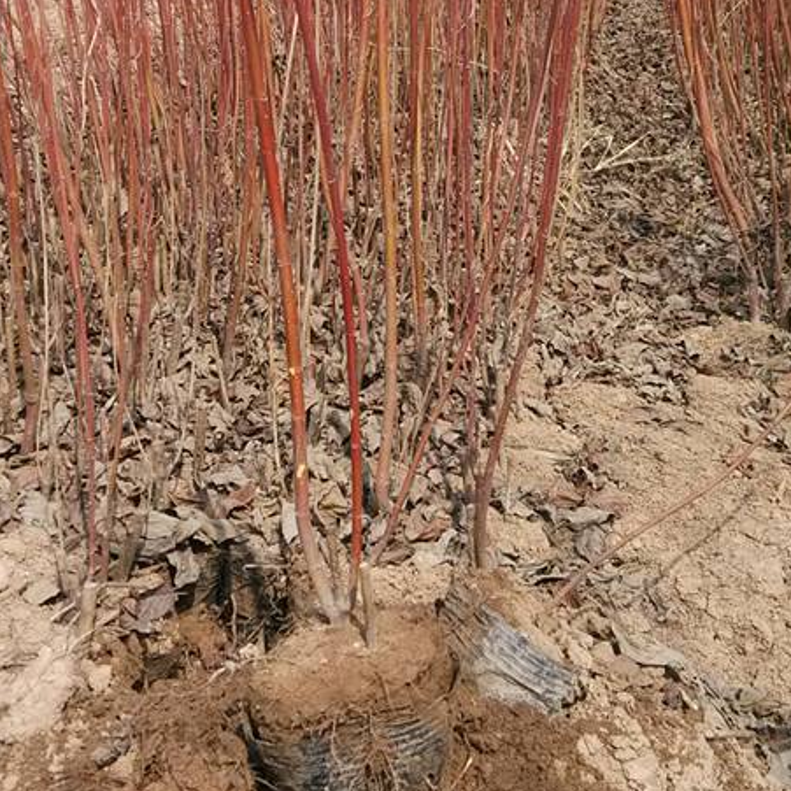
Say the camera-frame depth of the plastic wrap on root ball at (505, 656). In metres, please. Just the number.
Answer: 1.39
